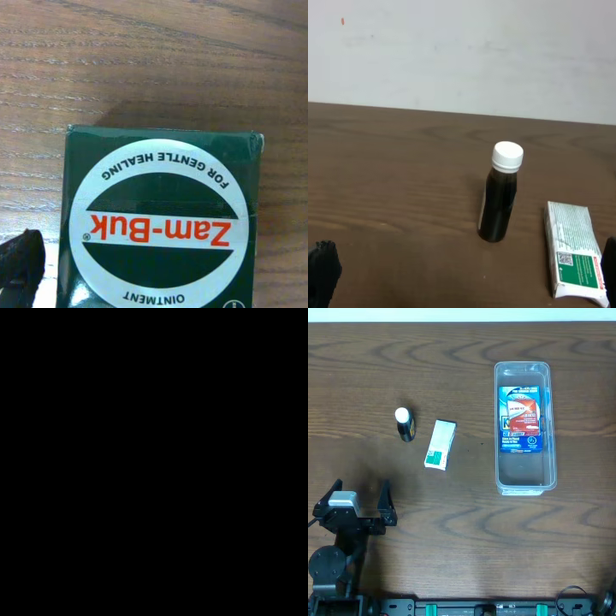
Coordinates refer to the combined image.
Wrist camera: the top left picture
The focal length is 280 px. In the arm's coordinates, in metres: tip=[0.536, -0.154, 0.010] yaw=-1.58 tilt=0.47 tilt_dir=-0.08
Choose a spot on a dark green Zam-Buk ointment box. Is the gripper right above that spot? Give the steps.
Dark green Zam-Buk ointment box: at (161, 201)
Going straight down, the gripper lands at: (179, 254)
Gap right in the picture ≈ -0.006 m
Gap up in the picture ≈ 0.020 m
Picture right, in the arm's axes = (cos(yaw), sin(yaw)) = (cos(-1.58), sin(-1.58)) = (-0.009, -1.000)
Picture up, in the arm's axes = (-sin(yaw), cos(yaw)) = (1.000, -0.009)
Move = gap right × picture right + gap up × picture up = -0.006 × (-0.009, -1.000) + 0.020 × (1.000, -0.009) = (0.020, 0.006) m
Target = tip + move = (0.536, -0.154) + (0.020, 0.006) = (0.556, -0.148) m
Distance to move = √(0.020² + 0.006²) = 0.021 m
Lined up (within 0.02 m)? 0.021 ≥ 0.02, so no
